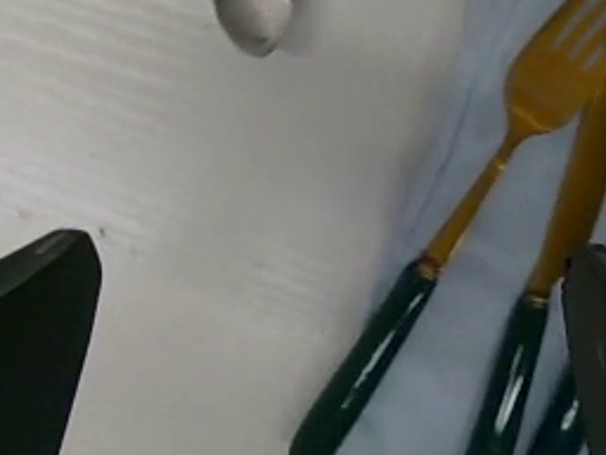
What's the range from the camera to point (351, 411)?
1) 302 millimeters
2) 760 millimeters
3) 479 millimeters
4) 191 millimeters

1)

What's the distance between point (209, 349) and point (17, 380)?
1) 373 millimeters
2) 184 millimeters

2)

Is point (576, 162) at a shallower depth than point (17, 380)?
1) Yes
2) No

2)

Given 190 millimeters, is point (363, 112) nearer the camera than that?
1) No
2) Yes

1)

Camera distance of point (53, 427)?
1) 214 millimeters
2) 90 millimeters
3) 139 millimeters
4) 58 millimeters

3)

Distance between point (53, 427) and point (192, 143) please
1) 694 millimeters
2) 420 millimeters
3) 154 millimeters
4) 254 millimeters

3)

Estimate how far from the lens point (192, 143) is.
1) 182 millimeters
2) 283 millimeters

2)

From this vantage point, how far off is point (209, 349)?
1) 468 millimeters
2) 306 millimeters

2)

